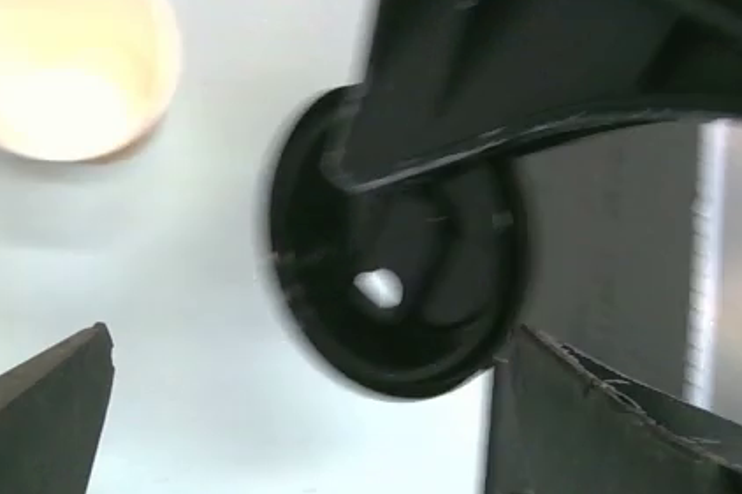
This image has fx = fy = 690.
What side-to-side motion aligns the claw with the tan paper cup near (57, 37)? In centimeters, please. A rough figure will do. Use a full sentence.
The TCP must translate sideways to align with the tan paper cup near (57, 37), by 12 cm to the left.
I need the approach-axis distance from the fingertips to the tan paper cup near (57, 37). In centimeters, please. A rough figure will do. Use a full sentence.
Along where the gripper points, the separation between its tips and the tan paper cup near (57, 37) is 22 cm.
